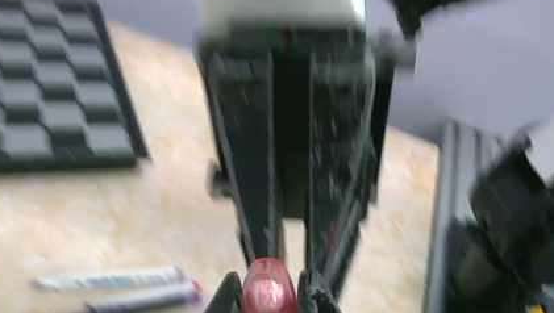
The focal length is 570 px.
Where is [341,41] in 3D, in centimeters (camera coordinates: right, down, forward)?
(2.3, -4.0, 20.7)

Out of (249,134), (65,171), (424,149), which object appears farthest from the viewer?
(424,149)

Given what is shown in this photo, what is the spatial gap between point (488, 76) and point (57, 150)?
51.9cm

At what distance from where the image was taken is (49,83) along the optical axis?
576 mm

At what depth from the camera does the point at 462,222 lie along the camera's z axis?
590 mm

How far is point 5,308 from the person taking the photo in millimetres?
390

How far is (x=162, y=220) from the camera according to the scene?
49.7cm

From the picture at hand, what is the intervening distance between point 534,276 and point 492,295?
0.180ft

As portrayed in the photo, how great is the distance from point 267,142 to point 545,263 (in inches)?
11.87

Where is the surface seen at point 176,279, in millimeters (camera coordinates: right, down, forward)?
(-80, 98, 444)

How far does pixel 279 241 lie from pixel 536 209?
0.262 meters

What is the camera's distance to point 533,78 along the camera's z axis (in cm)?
70.9

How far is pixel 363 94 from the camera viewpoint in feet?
0.653

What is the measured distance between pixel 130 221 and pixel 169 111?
6.95 inches

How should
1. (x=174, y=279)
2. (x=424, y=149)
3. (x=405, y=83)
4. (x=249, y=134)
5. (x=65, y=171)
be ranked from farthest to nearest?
1. (x=405, y=83)
2. (x=424, y=149)
3. (x=65, y=171)
4. (x=174, y=279)
5. (x=249, y=134)

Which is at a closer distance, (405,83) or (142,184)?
(142,184)

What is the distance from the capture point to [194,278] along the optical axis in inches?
17.88

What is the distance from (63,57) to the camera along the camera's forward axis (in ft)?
2.031

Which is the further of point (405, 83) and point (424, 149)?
point (405, 83)

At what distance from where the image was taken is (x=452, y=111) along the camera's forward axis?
0.766 metres

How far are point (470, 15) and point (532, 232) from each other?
35.7 centimetres

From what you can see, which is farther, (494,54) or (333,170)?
(494,54)

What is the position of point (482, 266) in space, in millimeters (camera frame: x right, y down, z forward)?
(171, 92, 467)
